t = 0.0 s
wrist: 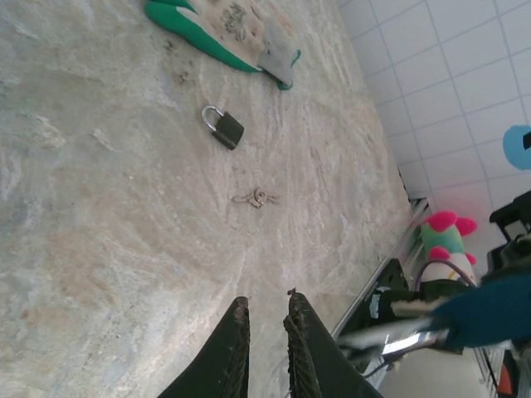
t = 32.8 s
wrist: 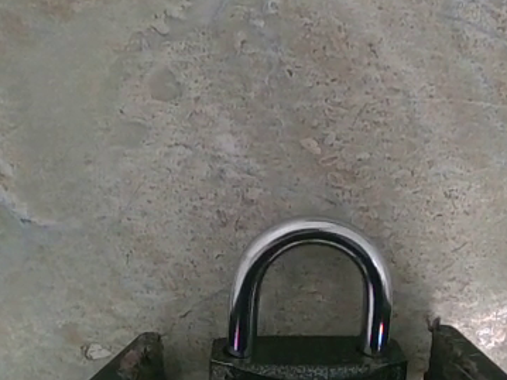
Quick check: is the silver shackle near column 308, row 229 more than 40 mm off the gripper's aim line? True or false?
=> false
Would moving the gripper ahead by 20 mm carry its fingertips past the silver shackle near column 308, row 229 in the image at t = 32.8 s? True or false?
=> true
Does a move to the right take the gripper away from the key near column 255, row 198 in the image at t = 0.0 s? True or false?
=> true
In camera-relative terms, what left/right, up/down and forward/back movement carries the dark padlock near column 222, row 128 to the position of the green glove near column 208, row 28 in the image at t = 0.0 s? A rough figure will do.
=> left by 15 mm, up by 105 mm and back by 3 mm
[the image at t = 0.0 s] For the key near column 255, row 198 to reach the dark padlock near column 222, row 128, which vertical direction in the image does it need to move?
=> up
